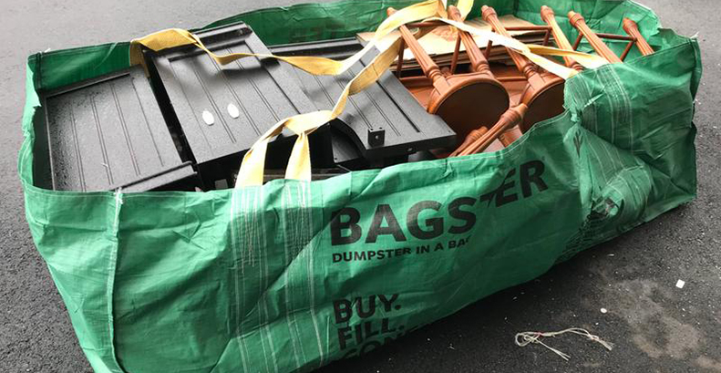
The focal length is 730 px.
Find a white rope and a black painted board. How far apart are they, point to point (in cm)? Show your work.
White rope: at (540, 335), depth ≈ 300.3 cm
Black painted board: at (231, 101), depth ≈ 289.3 cm
Gap in the image plane ≈ 156.8 cm
Depth gap = 300.3 − 289.3 = 11.0 cm
Distance = √(gap in the image plane² + depth gap²) = √(156.8² + 11.0²) = 157.2 cm
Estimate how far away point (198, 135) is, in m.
2.73
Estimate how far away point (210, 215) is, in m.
2.40
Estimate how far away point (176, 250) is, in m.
2.41
